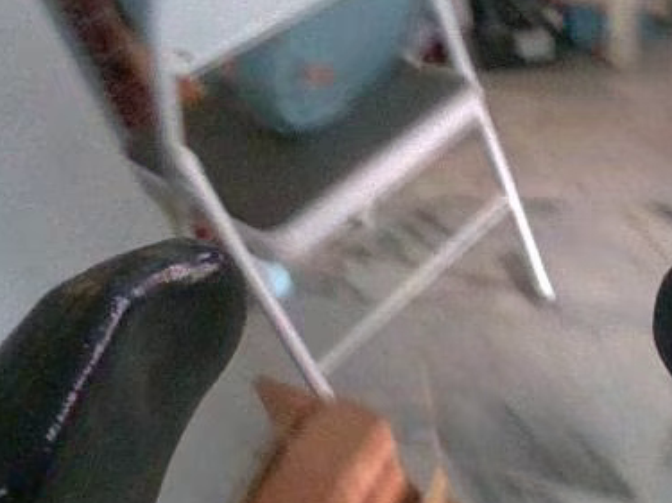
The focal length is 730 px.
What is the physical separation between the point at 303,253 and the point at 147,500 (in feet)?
2.392

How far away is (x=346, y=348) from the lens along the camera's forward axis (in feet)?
3.054

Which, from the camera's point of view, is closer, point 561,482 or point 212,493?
point 212,493

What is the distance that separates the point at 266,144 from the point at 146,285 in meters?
0.856

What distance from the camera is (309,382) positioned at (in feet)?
2.892

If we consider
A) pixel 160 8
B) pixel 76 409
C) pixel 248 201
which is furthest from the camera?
pixel 248 201

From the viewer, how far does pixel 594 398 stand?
0.961 metres

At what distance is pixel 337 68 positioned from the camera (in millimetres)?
876

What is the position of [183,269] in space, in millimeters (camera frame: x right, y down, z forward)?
(-18, 2, 86)

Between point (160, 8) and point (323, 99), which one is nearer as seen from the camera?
point (160, 8)

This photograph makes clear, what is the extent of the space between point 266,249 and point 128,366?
28.69 inches

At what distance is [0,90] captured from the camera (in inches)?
19.27

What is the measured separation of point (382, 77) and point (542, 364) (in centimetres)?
46.2

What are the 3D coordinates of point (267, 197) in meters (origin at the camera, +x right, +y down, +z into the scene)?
(-0.077, -0.061, 0.836)

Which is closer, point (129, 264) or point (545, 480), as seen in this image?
point (129, 264)

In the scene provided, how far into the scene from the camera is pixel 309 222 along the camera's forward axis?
2.649ft

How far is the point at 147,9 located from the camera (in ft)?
1.999

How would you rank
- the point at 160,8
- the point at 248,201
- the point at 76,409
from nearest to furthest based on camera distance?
the point at 76,409 → the point at 160,8 → the point at 248,201

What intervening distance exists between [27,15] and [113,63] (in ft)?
1.827

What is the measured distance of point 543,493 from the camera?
884mm

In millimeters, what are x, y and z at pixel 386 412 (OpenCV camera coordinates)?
(72, 230, 1040)

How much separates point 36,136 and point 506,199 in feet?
2.274

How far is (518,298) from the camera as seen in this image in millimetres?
1142
